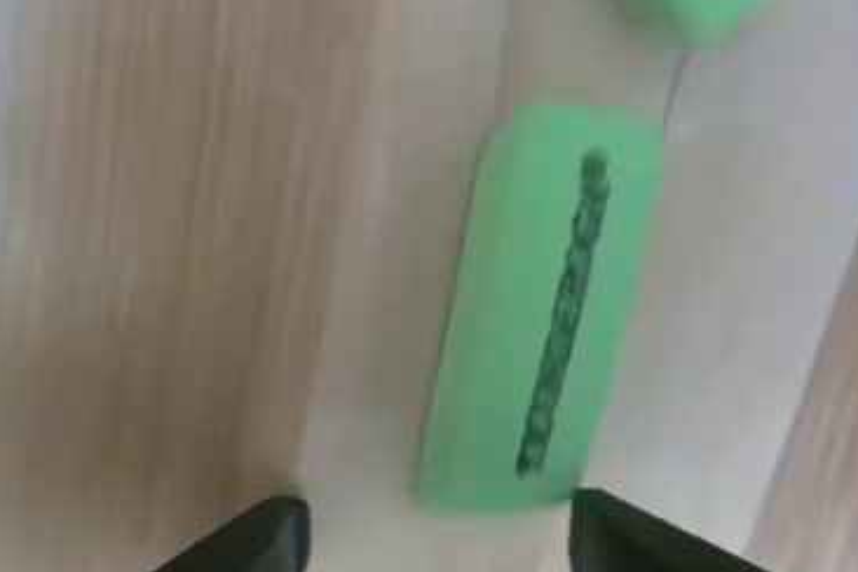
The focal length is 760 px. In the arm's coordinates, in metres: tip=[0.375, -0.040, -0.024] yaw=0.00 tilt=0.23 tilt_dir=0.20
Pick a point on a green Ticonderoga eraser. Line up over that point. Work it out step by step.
Green Ticonderoga eraser: at (568, 169)
Where the gripper would land: (438, 518)
Gap right in the picture ≈ 0.014 m
Gap up in the picture ≈ 0.048 m
Picture right, in the arm's axes = (cos(yaw), sin(yaw)) = (cos(0.00), sin(0.00)) = (1.000, 0.000)
Picture up, in the arm's axes = (-sin(yaw), cos(yaw)) = (0.000, 1.000)
Move = gap right * picture right + gap up * picture up = 0.014 * (1.000, 0.000) + 0.048 * (0.000, 1.000) = (0.014, 0.048) m
Target = tip + move = (0.375, -0.040) + (0.014, 0.048) = (0.389, 0.008) m
Length of the move = sqrt(0.014^2 + 0.048^2) = 0.050 m
Lined up before moving (within 0.02 m)? 0.050 >= 0.02, so no
